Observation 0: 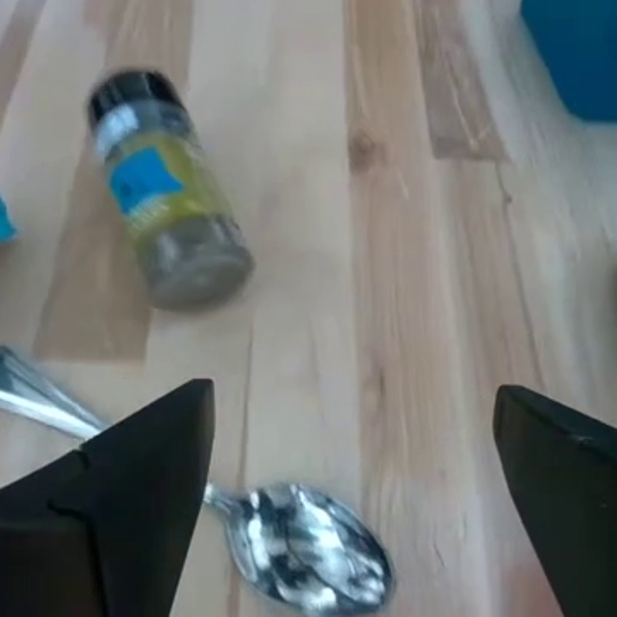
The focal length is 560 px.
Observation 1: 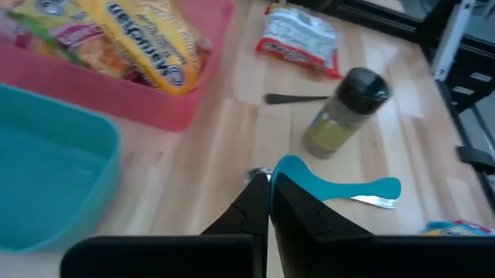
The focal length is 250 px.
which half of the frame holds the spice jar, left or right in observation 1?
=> Right
